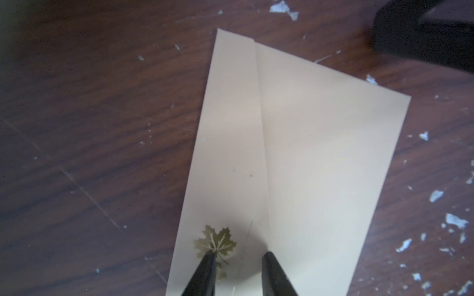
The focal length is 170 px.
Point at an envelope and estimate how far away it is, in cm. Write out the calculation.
Position in the image: (320, 153)
Edges: (191, 162), (378, 200)
Apparent size = sqrt((378 - 191)**2 + (200 - 162)**2) = 191 px
Actual size ~ 11.1 cm
Distance from the camera = focal length * actual size / apparent size = 170 * 11.1 / 191 = 9.9 cm
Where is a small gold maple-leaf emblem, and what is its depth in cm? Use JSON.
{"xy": [215, 243], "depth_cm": 9.2}
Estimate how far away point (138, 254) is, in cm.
9.3
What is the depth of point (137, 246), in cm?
9.3
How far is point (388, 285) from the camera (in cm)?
10.8
